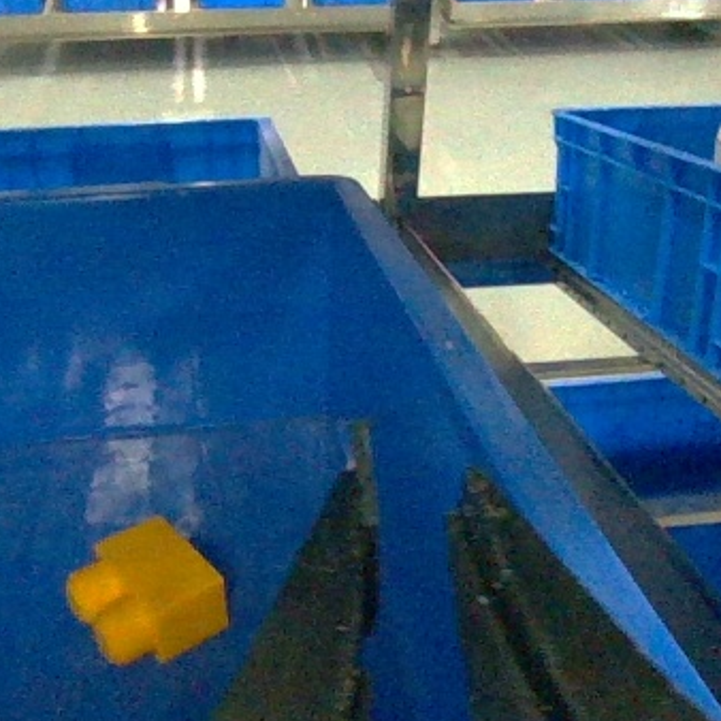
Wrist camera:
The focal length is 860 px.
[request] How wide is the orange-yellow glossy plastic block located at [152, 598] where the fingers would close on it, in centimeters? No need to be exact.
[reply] 6 cm
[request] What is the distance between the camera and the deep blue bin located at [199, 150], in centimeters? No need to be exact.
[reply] 91 cm
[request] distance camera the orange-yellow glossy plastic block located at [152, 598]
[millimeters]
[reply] 387 mm
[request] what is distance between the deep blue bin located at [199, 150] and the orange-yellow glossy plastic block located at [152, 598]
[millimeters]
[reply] 603 mm
